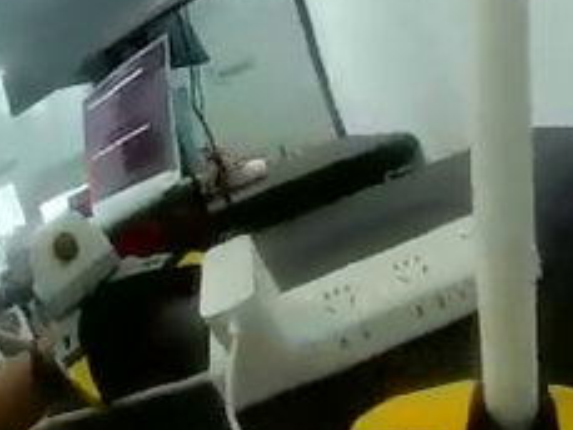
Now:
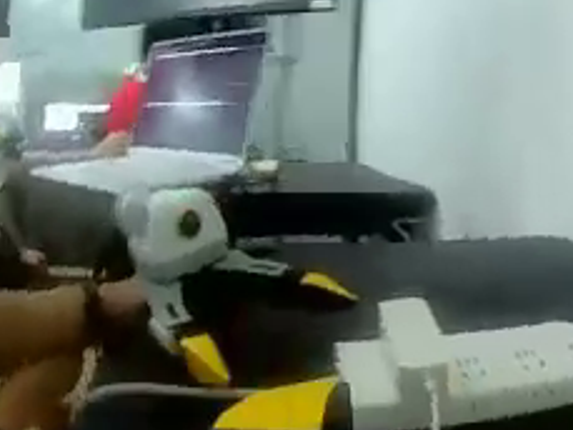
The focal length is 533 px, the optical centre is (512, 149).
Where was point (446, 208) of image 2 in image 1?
[428, 144]
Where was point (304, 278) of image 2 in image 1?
[181, 261]
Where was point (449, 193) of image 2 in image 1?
[428, 129]
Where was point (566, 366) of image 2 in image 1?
[459, 261]
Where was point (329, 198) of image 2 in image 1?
[312, 180]
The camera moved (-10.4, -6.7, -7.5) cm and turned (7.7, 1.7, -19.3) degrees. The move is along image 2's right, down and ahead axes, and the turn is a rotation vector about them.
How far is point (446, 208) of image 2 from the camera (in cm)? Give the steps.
Same point in image 1: (428, 144)
Lens distortion: small
Without the rotation = (428, 144) rotated by (-7.7, -1.7, 19.3) degrees = (406, 184)
Parallax in x = 406 - 446 = -40 px
Pixels from centre = 406 - 512 = -106 px
Depth = (focal length * move right - pixels from centre * move ahead) / parallax = (533 * (-10.4) - (-106) * (-7.5)) / (-40) = (-5543.2 - 795) / (-40) = -6338.2 / (-40) = 158.5 cm
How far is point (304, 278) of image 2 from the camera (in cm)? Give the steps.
Same point in image 1: (181, 261)
Lens distortion: too large to triangulate
Estimated depth ~ 38.6 cm
